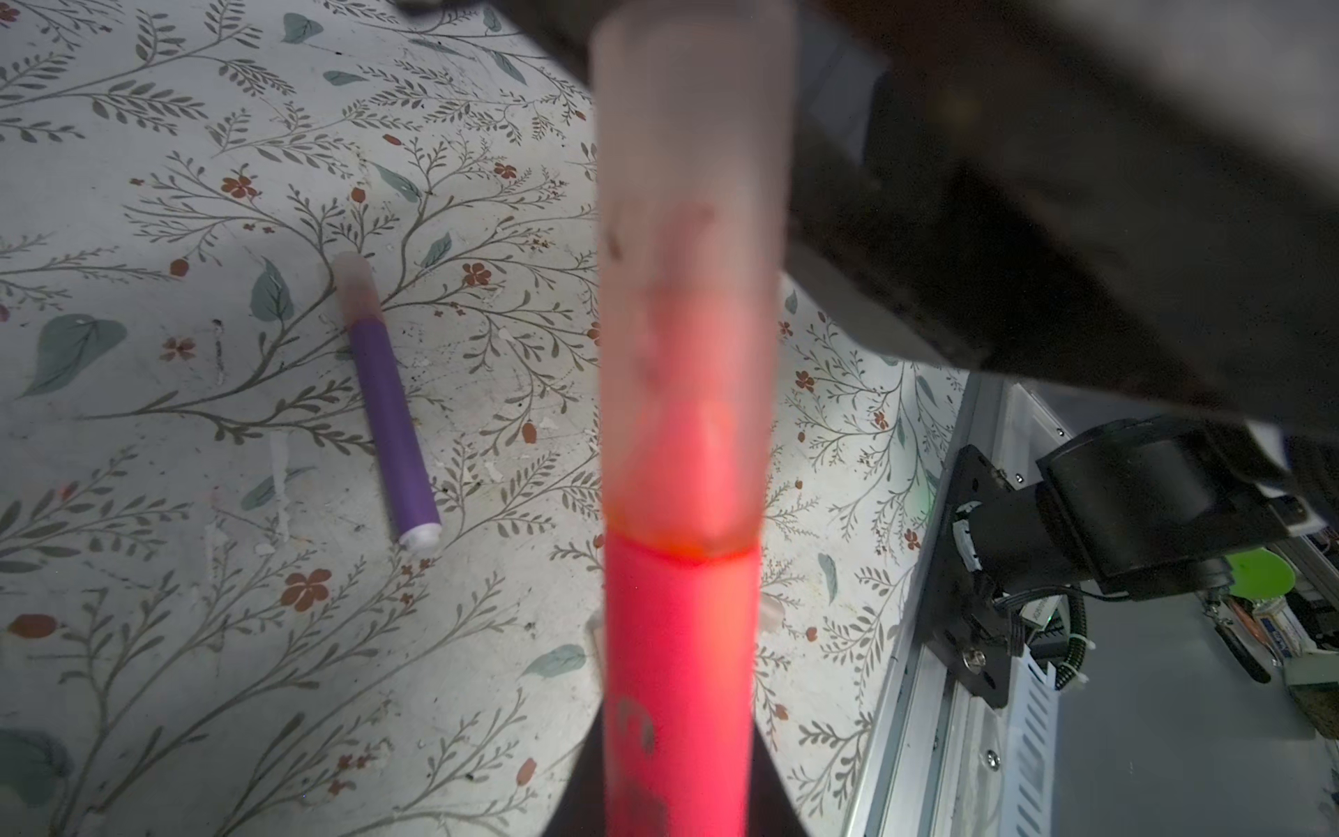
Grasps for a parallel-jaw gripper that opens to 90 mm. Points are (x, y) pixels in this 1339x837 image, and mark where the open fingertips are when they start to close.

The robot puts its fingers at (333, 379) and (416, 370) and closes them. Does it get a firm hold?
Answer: Yes

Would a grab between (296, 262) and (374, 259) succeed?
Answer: No

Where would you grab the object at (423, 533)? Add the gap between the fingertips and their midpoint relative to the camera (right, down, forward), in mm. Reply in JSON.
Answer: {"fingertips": [[328, 397], [428, 385]], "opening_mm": 38, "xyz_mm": [-127, -11, 205]}

